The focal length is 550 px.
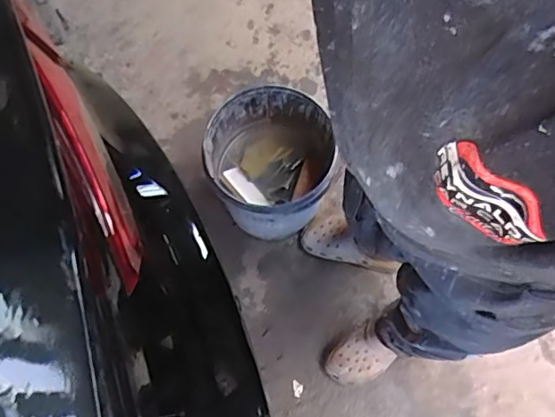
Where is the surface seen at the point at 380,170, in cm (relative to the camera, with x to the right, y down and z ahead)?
(7.7, -2.9, 41.0)

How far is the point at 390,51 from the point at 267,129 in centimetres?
110.9

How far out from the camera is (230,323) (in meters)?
0.748

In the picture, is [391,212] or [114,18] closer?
[391,212]

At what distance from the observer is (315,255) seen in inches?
55.40

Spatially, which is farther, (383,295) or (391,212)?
(383,295)

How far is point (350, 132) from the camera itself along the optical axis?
0.441 metres

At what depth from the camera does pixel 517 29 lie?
0.682 feet

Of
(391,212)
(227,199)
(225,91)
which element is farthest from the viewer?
(225,91)

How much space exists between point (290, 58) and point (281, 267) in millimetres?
624

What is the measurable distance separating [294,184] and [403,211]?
90.7cm

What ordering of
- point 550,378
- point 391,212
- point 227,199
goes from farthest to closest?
1. point 550,378
2. point 227,199
3. point 391,212

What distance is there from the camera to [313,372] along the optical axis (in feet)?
4.355

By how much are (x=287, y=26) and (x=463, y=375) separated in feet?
3.558

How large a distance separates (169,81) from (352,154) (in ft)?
4.044

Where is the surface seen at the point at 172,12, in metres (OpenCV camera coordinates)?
(-0.321, -0.596, 1.663)

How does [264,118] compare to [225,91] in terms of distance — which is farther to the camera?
[225,91]

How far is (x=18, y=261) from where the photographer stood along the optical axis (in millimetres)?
403

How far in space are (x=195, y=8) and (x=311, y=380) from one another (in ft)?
3.738

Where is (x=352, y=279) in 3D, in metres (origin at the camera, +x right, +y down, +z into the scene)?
(0.195, 0.186, 1.416)

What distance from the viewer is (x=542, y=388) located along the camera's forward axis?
4.276ft

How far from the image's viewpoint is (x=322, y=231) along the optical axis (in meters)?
1.399

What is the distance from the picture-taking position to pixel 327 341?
1.360 m
